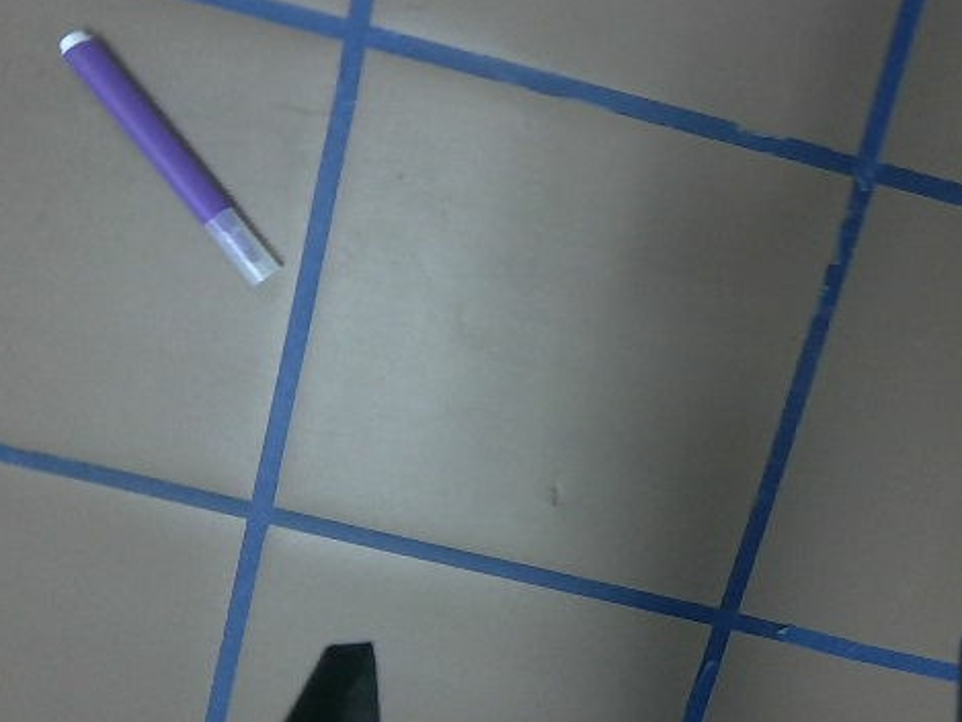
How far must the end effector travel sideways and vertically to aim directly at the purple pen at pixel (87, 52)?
You'd go 23.4 cm to the left and 14.4 cm up.
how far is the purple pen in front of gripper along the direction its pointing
Close to 27.3 cm.
